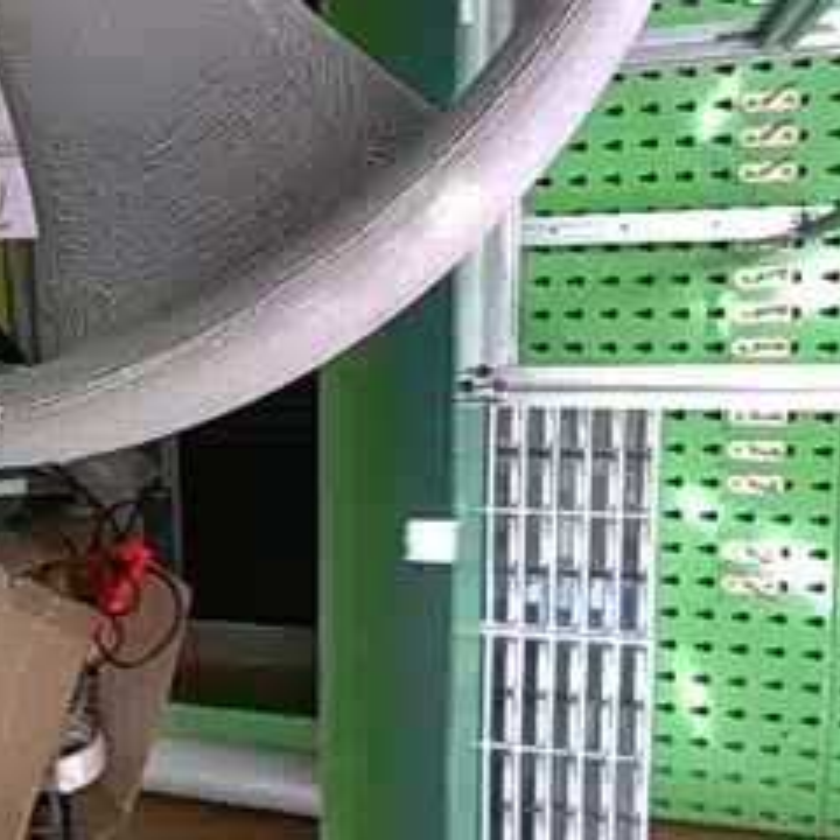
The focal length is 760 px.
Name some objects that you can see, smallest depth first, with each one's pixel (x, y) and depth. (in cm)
- red clamp: [113, 579], 82.9 cm
- metal grate: [572, 519], 101.8 cm
- green metal pegboard: [743, 684], 113.4 cm

